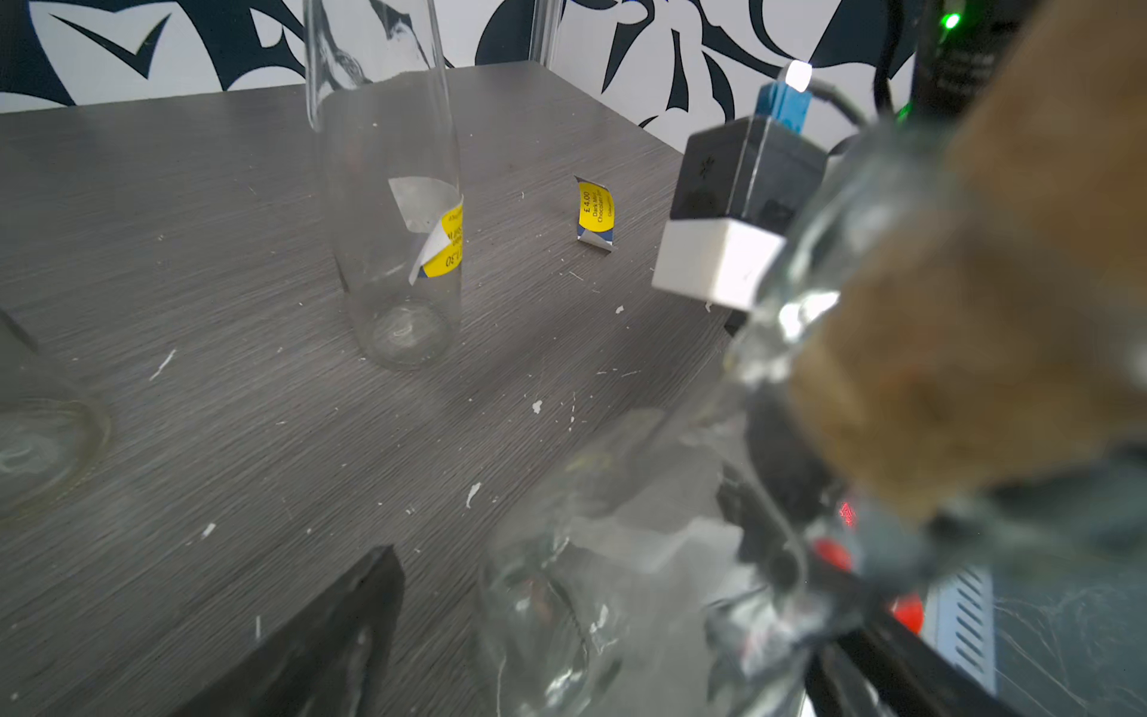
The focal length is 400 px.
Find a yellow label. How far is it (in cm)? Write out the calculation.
Location: (448, 260)
Edges: (437, 276), (462, 211)
Apparent size = sqrt((462 - 437)^2 + (276 - 211)^2) = 70 px
Physical size ≈ 4.0 cm
Depth = focal length * physical size / apparent size = 400 * 4.0 / 70 = 22.9 cm
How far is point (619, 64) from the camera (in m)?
0.740
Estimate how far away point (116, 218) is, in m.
0.318
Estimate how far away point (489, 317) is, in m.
0.351
